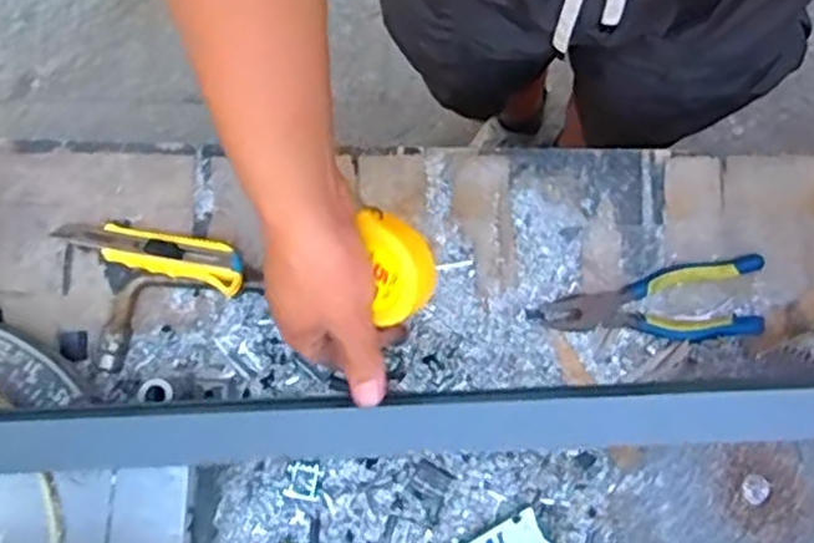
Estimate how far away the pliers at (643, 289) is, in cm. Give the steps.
Opposite edges: (529, 316), (763, 260)
Actual size parallel to the image plane ≈ 20.8 cm
Apparent size = √((763 - 529)² + (316 - 260)²) = 241 px
Focal length ≈ 780 px
Depth = focal length · actual size / apparent size = 780 · 20.8 / 241 = 67.3 cm
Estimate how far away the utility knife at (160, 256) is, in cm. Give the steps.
Opposite edges: (51, 232), (244, 285)
Actual size parallel to the image plane ≈ 16.9 cm
Apparent size = √((244 - 51)² + (285 - 232)²) = 200 px
Depth = focal length · actual size / apparent size = 780 · 16.9 / 200 = 65.9 cm
